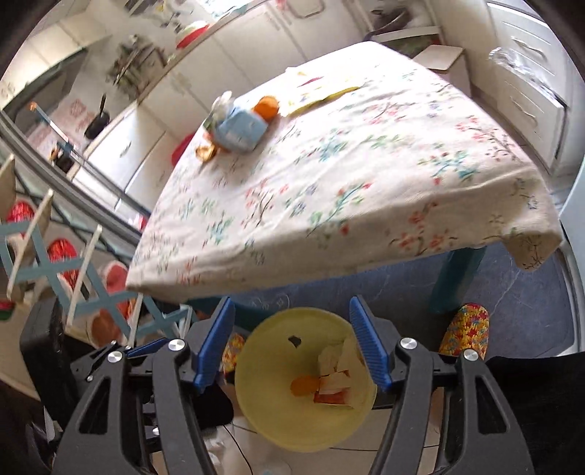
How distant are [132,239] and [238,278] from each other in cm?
66.0

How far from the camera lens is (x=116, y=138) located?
37.76 inches

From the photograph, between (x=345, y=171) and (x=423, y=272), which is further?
(x=423, y=272)

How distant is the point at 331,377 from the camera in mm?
386

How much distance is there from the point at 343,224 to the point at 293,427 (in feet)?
1.104

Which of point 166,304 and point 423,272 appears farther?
point 166,304

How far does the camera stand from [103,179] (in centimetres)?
58.9

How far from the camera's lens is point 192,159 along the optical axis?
393 millimetres

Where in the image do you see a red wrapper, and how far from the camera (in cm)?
(331, 396), 36.5 cm

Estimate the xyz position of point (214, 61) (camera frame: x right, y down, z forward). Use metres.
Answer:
(-0.458, -1.083, 0.938)

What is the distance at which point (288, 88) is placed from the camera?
34.7 cm

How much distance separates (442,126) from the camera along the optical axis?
0.127 m

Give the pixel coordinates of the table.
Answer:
[366,190]

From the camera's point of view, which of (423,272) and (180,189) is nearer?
(180,189)

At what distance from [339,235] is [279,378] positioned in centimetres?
35.8

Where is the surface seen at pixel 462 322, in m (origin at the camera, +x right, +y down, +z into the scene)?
(0.333, 0.151, 0.330)

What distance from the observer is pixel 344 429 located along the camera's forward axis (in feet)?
0.723

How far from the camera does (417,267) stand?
488 millimetres

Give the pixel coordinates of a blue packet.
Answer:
(240, 128)

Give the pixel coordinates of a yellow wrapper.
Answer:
(322, 96)

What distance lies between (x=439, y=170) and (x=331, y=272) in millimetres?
100
